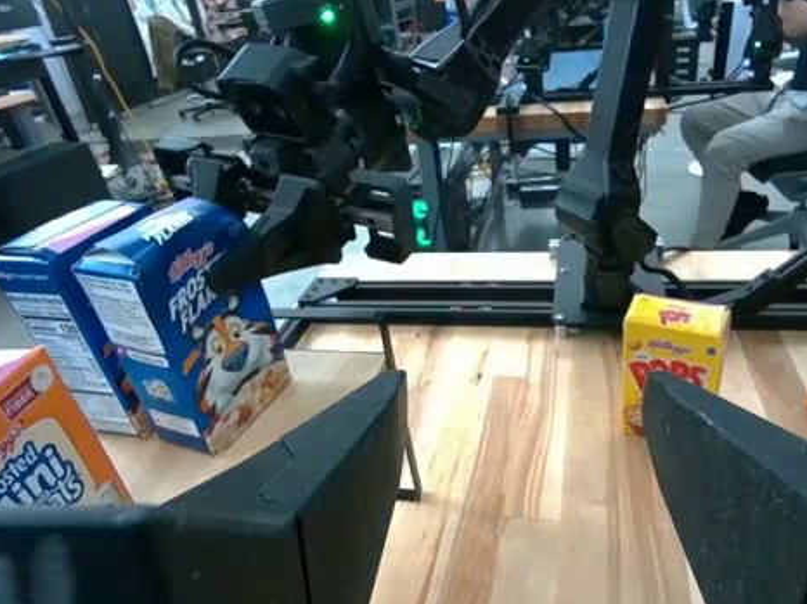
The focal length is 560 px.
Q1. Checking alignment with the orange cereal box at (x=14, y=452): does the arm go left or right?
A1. I'd say left.

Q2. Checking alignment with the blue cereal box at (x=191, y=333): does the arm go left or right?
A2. I'd say left.

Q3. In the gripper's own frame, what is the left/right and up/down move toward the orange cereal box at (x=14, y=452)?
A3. Shift 16.9 cm to the left and 5.8 cm down.

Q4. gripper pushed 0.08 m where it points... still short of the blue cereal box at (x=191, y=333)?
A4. Yes.

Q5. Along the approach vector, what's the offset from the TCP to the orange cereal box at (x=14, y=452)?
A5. The orange cereal box at (x=14, y=452): 6.3 cm.

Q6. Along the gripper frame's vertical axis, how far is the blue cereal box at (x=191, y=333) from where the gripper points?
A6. The gripper's vertical error to the blue cereal box at (x=191, y=333), expressed in its own frame, is 5.9 cm down.

